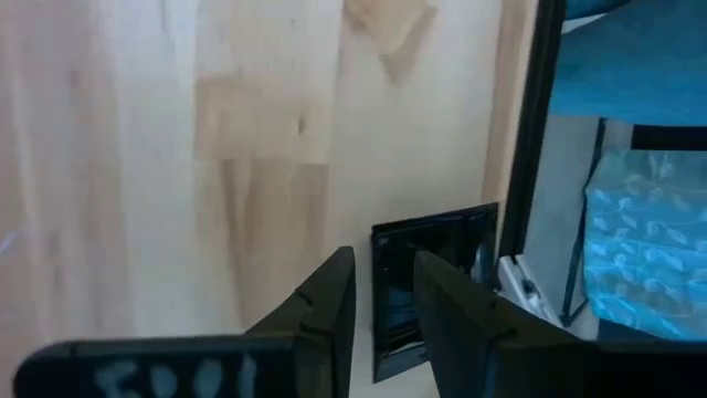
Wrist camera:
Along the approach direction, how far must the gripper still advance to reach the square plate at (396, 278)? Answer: 2.7 centimetres
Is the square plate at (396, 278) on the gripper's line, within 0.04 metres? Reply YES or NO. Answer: YES
